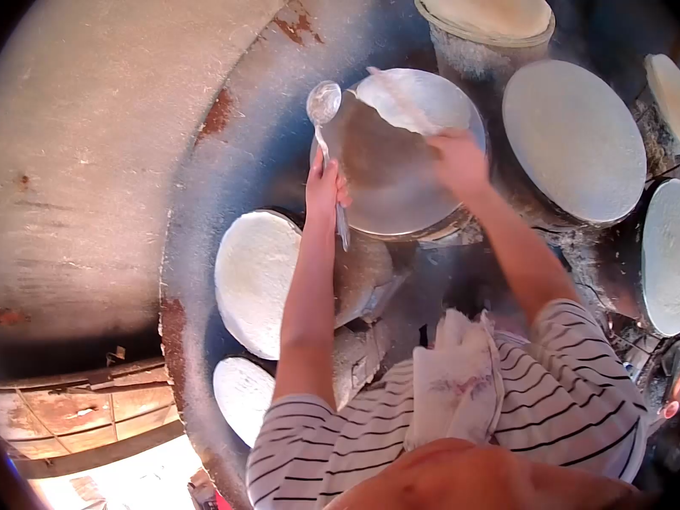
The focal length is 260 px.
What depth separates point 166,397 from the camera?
1.10 meters

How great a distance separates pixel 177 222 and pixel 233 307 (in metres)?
0.29

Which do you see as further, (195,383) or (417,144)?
(195,383)

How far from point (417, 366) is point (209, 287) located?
0.79m

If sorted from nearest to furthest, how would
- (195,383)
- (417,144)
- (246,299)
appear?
(417,144)
(246,299)
(195,383)

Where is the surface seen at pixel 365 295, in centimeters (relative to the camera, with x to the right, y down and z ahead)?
(7.7, 12.1, 77.7)

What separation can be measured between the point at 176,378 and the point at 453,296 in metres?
1.24

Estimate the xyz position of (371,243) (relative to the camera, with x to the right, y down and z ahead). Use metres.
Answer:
(0.105, -0.037, 0.869)

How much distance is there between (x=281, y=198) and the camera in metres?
0.98

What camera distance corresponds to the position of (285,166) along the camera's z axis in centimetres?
90.1

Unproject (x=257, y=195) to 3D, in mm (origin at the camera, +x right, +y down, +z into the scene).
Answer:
(-289, -207, 868)

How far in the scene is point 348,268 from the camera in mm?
661

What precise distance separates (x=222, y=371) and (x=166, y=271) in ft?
1.15

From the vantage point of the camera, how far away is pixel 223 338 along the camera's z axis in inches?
35.67

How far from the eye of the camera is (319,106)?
0.48 meters

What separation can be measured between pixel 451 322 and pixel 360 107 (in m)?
0.47

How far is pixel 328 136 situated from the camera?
542 millimetres

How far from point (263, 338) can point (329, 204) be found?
41.2 cm

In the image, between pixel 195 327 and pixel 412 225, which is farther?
pixel 195 327

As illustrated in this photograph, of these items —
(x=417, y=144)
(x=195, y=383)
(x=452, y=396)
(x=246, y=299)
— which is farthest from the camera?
(x=195, y=383)

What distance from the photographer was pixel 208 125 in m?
0.58

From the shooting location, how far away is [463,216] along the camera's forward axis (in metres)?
0.44

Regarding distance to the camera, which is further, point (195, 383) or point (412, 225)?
point (195, 383)
